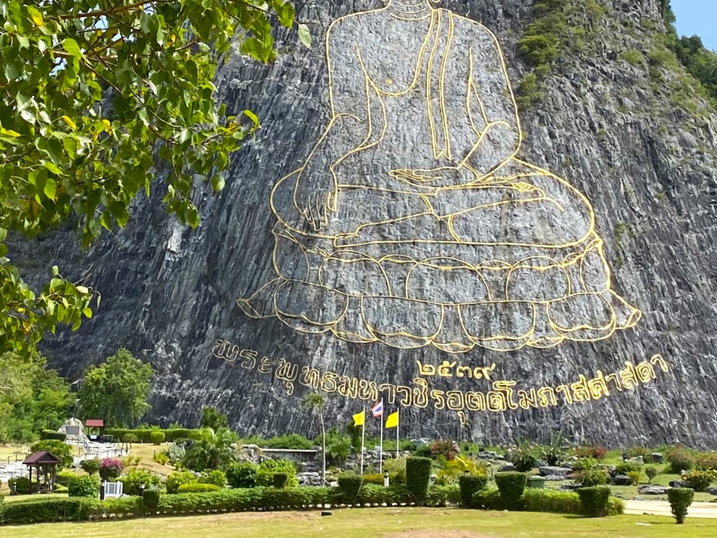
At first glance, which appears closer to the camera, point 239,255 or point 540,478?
point 540,478

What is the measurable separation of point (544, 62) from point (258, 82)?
16.1m

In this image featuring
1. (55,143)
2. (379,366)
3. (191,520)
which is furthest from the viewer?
(379,366)

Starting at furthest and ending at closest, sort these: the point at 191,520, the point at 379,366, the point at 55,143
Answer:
the point at 379,366
the point at 191,520
the point at 55,143

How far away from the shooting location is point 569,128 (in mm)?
57373

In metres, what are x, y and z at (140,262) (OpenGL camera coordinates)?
(-12.09, 0.44, -59.16)

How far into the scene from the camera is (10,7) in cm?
425

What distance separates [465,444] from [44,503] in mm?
21632

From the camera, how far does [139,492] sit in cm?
2968

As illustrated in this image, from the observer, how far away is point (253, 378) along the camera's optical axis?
49275mm

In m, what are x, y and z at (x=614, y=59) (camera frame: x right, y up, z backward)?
(14.77, 12.15, -61.87)

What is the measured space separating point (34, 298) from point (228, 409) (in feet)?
140

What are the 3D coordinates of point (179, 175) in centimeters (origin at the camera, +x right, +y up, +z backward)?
(-108, 57, -639)

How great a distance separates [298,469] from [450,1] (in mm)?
32491

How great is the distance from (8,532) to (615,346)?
31307 millimetres

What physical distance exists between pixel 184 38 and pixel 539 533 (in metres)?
17.0

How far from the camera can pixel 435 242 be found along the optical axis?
5018 cm

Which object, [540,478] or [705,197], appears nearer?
[540,478]

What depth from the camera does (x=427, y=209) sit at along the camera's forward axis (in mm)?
51028

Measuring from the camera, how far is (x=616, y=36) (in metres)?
63.1

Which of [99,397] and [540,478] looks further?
[99,397]

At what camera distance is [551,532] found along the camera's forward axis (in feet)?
71.5

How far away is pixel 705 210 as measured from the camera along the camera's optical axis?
57.2 m
